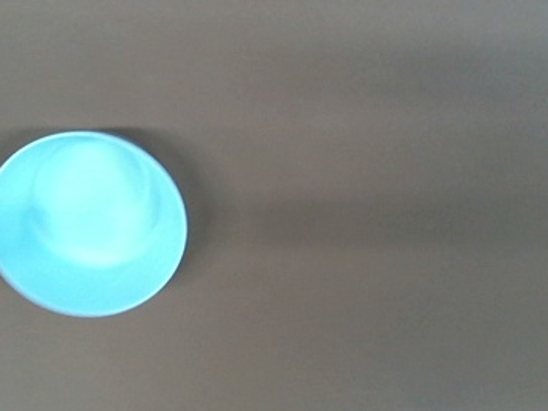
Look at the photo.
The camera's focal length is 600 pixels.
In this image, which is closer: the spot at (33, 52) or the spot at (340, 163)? the spot at (33, 52)
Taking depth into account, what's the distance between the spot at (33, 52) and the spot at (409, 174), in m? 0.250 m
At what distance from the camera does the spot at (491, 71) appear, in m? 0.386 m
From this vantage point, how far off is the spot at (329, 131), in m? 0.386 m
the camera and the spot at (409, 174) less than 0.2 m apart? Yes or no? no
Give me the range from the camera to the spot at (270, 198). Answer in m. 0.398 m
